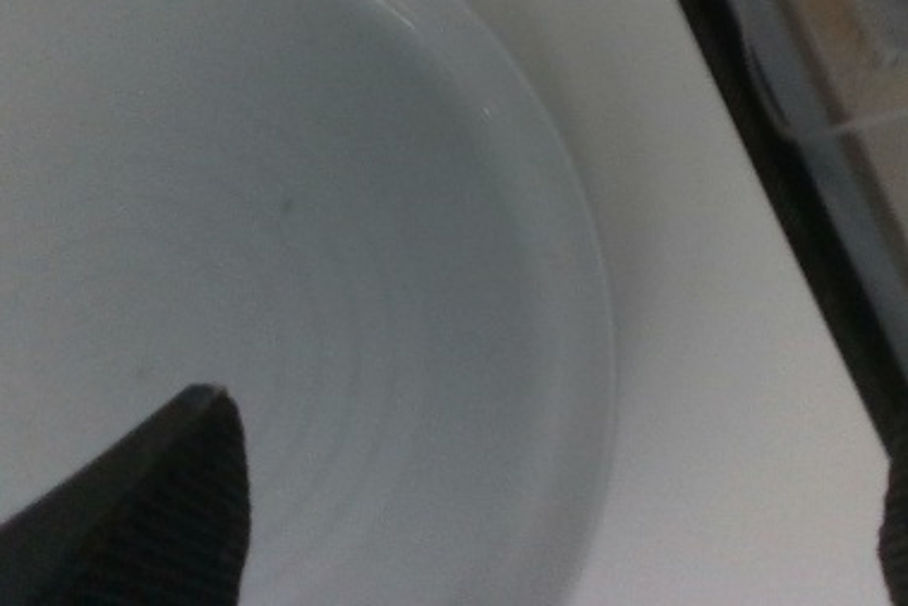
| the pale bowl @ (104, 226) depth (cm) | 20.5 |
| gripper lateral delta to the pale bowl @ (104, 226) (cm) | 8.4 to the left |
